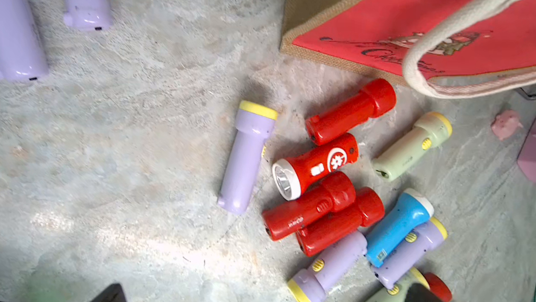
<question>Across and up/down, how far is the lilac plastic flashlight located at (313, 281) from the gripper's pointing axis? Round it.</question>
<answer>The in-plane displacement from the gripper axis to the lilac plastic flashlight located at (313, 281) amounts to 0.06 meters right and 0.24 meters down.</answer>
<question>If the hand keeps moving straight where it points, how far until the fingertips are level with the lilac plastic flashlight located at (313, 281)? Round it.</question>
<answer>The lilac plastic flashlight located at (313, 281) is 0.19 meters ahead.</answer>
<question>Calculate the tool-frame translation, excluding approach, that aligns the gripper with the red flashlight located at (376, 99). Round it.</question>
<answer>The sideways and vertical offset from the gripper's axis to the red flashlight located at (376, 99) is 0.15 meters right and 0.05 meters down.</answer>
